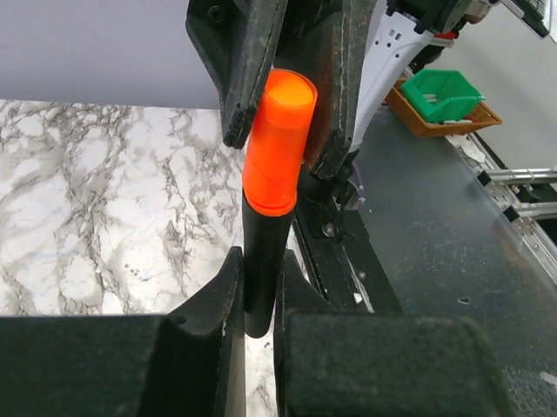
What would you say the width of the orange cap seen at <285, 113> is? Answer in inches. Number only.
0.5
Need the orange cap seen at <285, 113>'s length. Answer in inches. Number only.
1.6
